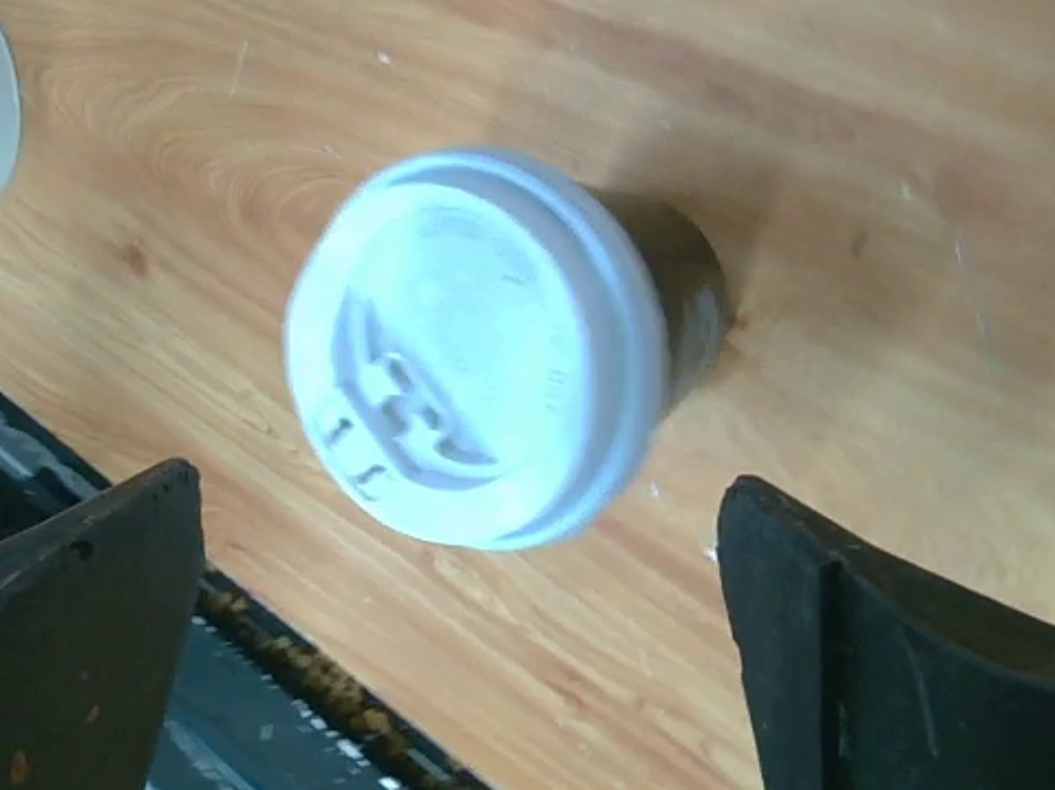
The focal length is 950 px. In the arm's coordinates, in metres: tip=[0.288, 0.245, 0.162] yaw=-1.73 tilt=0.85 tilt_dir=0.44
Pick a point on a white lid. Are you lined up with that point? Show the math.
White lid: at (475, 343)
Spot straight below the gripper: (586, 423)
Offset right in the image ≈ -0.026 m
Offset up in the image ≈ 0.013 m
Image right, in the arm's axes = (cos(yaw), sin(yaw)) = (cos(-1.73), sin(-1.73)) = (-0.159, -0.987)
Image up, in the arm's axes = (-sin(yaw), cos(yaw)) = (0.987, -0.159)
Move = offset right * image right + offset up * image up = -0.026 * (-0.159, -0.987) + 0.013 * (0.987, -0.159) = (0.017, 0.024) m
Target = tip + move = (0.288, 0.245) + (0.017, 0.024) = (0.305, 0.269) m
Length of the move = sqrt(0.017^2 + 0.024^2) = 0.029 m
Lined up (within 0.02 m)? 0.029 >= 0.02, so no
